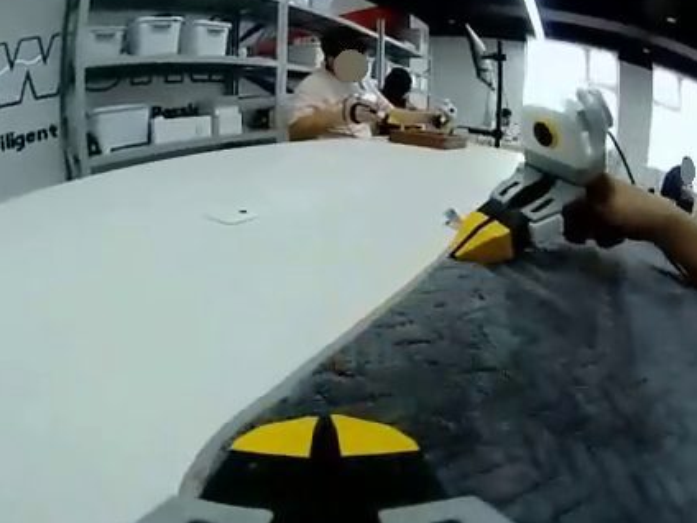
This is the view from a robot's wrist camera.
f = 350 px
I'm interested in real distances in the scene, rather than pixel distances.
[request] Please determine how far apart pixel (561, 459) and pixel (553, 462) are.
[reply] 0.4 cm.
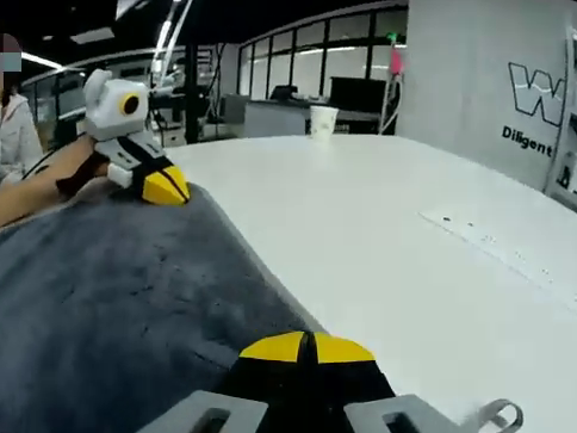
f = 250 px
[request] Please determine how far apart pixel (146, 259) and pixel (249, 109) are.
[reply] 286.3 cm.
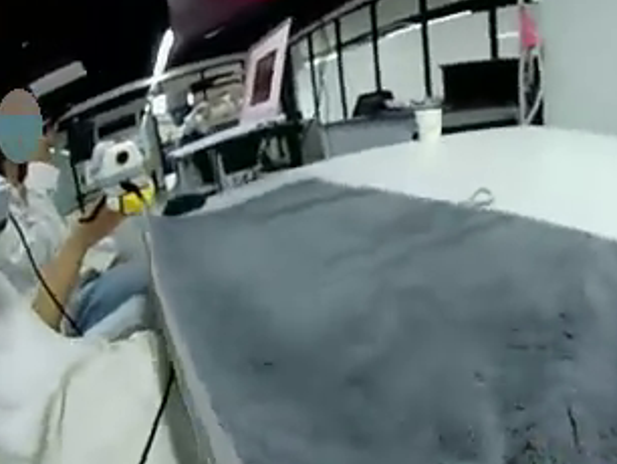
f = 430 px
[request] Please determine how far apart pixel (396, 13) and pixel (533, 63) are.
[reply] 292.0 cm.
